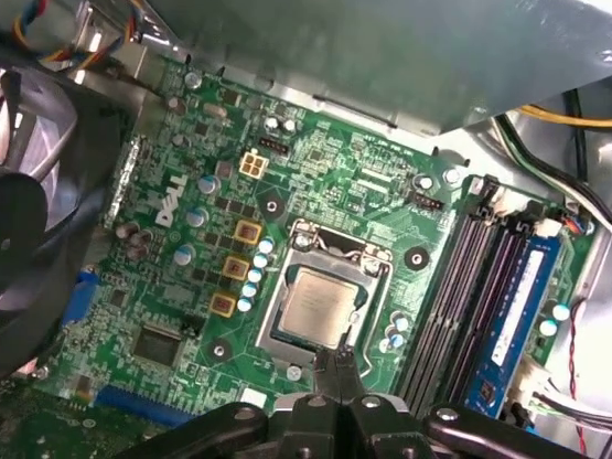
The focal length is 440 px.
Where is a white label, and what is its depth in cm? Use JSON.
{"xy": [532, 270], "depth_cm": 19.5}
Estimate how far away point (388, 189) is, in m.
0.214
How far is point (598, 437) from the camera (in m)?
0.226
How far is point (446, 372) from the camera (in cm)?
21.5
